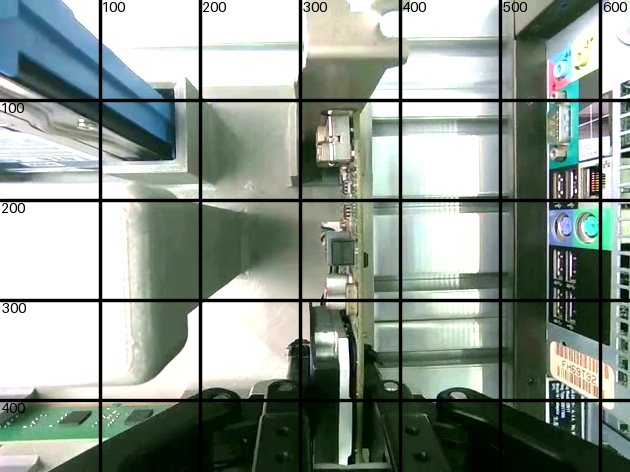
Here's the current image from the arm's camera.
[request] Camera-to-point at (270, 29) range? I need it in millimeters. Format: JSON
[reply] {"value_mm": 192}
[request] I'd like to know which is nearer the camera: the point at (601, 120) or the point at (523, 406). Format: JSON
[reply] {"value": "point at (601, 120)"}
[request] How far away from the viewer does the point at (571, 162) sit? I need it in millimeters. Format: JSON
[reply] {"value_mm": 163}
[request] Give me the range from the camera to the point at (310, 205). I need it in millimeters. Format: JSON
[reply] {"value_mm": 190}
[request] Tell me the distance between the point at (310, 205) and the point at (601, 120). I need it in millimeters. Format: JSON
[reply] {"value_mm": 124}
